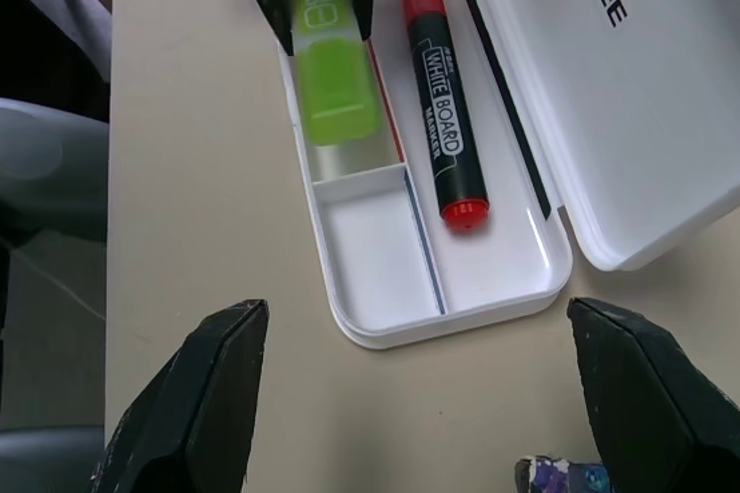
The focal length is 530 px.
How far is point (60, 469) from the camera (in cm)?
31.7
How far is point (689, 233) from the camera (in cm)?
14.4
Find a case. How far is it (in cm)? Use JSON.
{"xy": [640, 95], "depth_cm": 15.4}
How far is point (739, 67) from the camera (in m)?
0.122
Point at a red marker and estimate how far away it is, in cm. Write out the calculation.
Pixel: (461, 191)
Edges: (421, 102), (464, 93)
Apparent size = √((464 - 421)² + (102 - 93)²) = 44 px
Actual size ≈ 1.7 cm
Distance = focal length · actual size / apparent size = 530 · 1.7 / 44 = 20.5 cm
